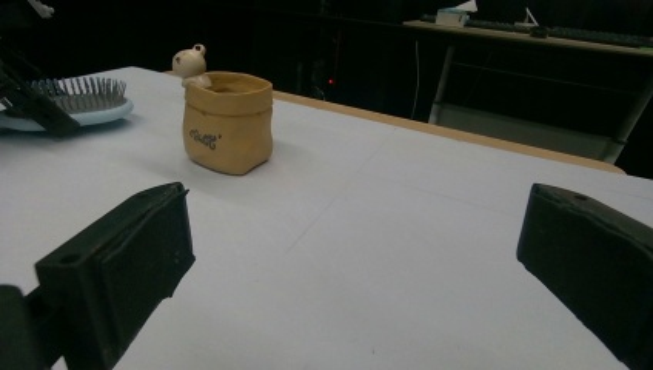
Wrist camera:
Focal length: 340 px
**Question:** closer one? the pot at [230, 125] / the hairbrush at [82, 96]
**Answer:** The pot is the nearer one.

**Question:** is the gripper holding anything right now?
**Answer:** no, nothing

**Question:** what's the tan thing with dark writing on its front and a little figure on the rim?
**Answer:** it's a small pot shaped like a sack.

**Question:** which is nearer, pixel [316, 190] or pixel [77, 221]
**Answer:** Pretty sure it's pixel [77, 221].

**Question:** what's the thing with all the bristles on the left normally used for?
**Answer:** brushing hair

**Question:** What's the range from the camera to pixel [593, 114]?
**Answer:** Approximately 1509 mm.

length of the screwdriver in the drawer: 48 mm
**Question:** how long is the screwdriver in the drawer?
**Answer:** the screwdriver in the drawer is 48 mm long.

